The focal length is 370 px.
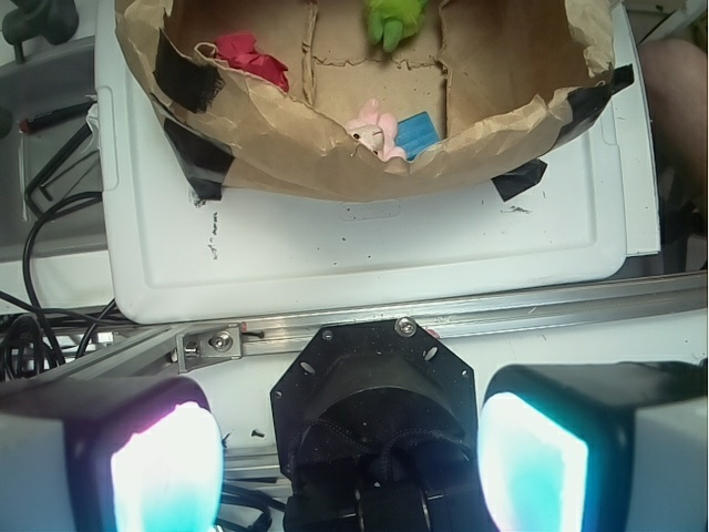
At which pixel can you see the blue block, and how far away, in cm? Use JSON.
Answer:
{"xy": [417, 135], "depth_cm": 27.3}

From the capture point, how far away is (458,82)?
0.914 feet

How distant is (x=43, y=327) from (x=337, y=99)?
0.964 feet

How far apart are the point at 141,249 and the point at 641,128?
419 mm

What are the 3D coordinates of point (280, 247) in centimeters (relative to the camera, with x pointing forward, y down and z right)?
(27.6, -1.7, -4.2)

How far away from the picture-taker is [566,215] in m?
0.28

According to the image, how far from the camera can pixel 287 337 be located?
0.27 metres

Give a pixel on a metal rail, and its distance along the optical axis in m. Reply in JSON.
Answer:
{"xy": [499, 317], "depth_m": 0.275}

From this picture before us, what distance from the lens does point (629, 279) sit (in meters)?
0.28

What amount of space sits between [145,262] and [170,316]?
0.04 m

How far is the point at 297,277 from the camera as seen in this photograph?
0.28 metres

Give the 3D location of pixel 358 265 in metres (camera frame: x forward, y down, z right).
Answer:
(0.276, -0.004, 0.016)

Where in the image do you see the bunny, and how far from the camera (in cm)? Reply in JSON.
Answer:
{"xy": [374, 131], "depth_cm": 26.7}

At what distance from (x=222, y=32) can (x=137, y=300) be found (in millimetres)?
218

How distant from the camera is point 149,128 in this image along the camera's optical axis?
27.7 centimetres

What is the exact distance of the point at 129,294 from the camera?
27.1cm

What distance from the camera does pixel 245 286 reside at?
0.895 feet
